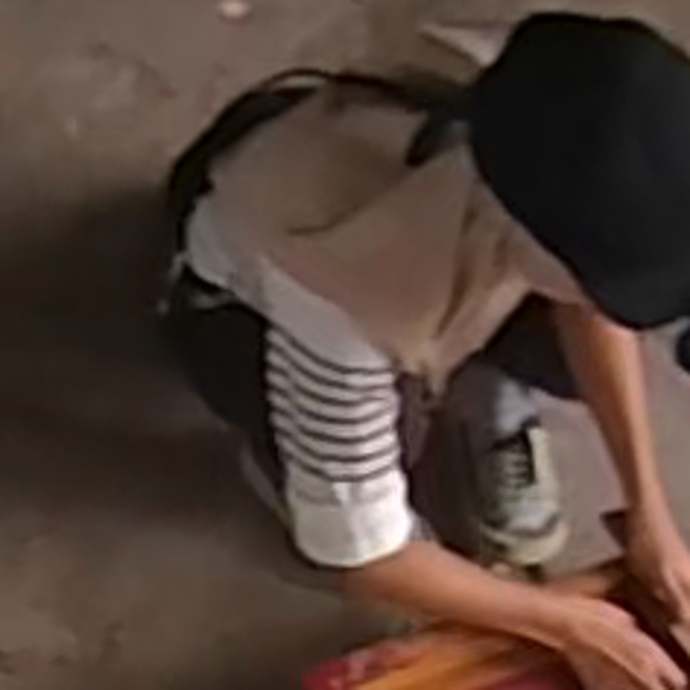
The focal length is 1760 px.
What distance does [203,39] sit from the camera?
210.3 cm

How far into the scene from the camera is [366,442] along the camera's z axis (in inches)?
54.21

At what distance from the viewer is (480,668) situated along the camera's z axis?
1.526 meters

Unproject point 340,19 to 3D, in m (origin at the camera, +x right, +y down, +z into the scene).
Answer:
(-0.007, -0.379, 2.126)

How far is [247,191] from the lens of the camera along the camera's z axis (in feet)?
4.984

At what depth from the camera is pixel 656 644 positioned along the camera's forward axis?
1518 millimetres

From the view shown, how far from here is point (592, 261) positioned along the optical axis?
1243mm

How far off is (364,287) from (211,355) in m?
0.462

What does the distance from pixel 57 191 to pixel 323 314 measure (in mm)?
661

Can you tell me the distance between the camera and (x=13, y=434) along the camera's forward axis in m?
1.784

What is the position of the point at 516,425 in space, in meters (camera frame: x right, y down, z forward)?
(0.168, 0.080, 1.765)

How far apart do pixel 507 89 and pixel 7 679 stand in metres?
0.752

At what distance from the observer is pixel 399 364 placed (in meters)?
1.361

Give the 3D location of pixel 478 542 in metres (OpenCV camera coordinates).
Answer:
(0.134, 0.199, 1.787)

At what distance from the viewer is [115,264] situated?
1.840 metres
